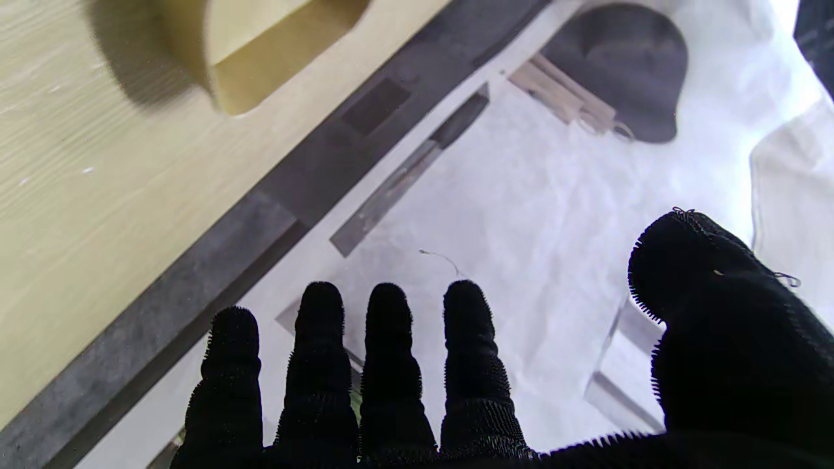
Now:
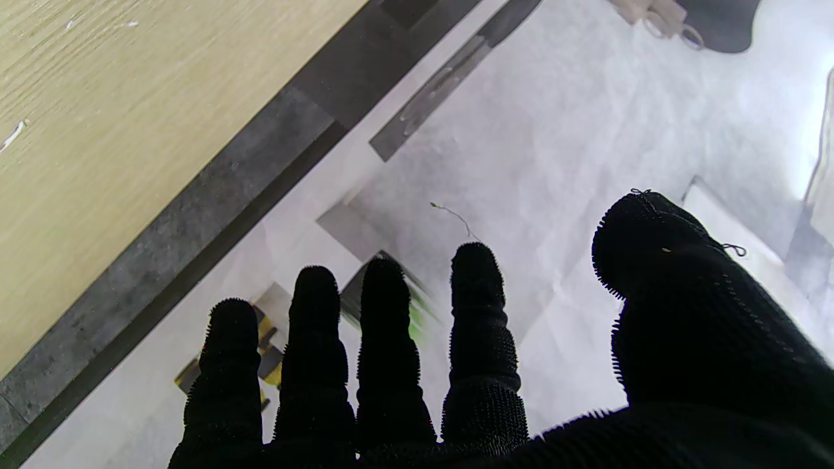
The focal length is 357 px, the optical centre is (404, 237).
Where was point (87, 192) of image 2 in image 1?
[36, 310]
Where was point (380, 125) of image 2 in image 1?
[340, 223]
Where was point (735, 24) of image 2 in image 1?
[660, 116]
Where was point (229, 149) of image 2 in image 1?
[192, 251]
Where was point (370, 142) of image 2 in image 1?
[330, 239]
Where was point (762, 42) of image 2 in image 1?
[686, 132]
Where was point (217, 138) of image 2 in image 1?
[179, 243]
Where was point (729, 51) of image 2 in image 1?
[657, 141]
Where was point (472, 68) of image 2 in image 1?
[425, 167]
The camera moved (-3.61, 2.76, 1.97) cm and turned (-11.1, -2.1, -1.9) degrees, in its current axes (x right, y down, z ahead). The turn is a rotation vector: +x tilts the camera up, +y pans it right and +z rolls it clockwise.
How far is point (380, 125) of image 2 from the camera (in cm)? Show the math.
In image 1: (340, 223)
Lens distortion: small
Without the rotation = (340, 223) rotated by (11.1, 2.1, 1.9) degrees = (354, 151)
Parallax in x = 354 − 380 = -26 px
Pixels from centre = 354 − 404 = -50 px
Depth = (focal length × move right − pixels from centre × move ahead) ÷ parallax = (357 × (-3.61) − (-50) × 1.97) ÷ (-26) = (-1288.77 − (-98.5)) ÷ (-26) = -1190.27 ÷ (-26) = 45.8 cm
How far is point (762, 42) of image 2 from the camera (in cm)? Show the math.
In image 1: (686, 132)
Lens distortion: too large to triangulate
Estimated depth ≈ 63.2 cm
